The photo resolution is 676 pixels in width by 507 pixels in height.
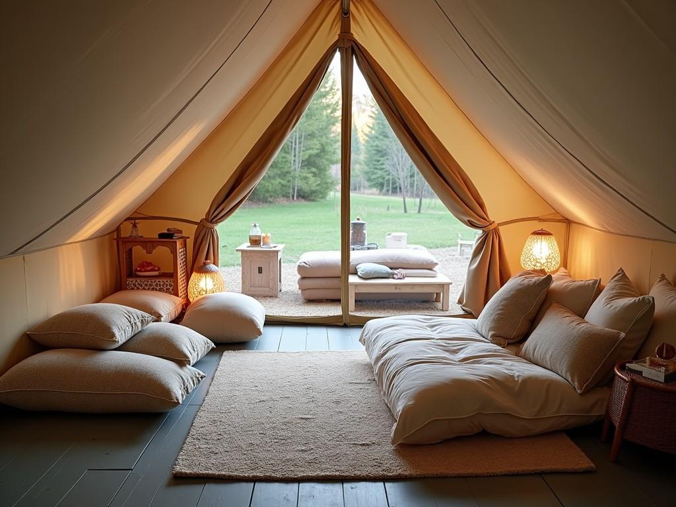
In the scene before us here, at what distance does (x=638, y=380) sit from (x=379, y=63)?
3.24 meters

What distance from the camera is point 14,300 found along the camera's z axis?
3109mm

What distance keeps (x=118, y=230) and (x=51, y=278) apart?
1307 millimetres

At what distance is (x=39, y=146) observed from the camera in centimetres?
217

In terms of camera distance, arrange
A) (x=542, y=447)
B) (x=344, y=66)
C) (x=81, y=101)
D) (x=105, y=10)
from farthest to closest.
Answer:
(x=344, y=66), (x=542, y=447), (x=81, y=101), (x=105, y=10)

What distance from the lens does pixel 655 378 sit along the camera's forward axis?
2367 millimetres

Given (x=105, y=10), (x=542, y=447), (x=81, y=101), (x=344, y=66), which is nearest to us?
(x=105, y=10)

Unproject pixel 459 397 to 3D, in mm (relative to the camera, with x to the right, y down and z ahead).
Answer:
(547, 649, 2596)

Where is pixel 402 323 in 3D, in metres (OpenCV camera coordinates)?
(0.41, 0.45, 3.68)

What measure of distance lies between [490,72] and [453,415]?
71.8 inches

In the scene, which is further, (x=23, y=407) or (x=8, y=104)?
(x=23, y=407)

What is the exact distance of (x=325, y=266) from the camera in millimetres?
5531

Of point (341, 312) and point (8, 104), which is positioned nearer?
point (8, 104)

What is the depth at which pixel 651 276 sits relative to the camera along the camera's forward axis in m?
3.34

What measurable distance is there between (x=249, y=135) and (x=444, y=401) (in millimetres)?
3008

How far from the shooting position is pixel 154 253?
4930mm

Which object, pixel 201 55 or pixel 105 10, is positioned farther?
pixel 201 55

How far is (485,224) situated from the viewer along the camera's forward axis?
4.63 metres

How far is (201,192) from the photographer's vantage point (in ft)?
15.9

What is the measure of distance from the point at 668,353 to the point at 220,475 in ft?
6.24

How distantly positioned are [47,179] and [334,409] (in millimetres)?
1763

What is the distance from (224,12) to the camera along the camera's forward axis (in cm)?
262

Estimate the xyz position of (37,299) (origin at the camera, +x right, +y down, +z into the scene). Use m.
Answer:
(-1.76, 0.27, 3.37)
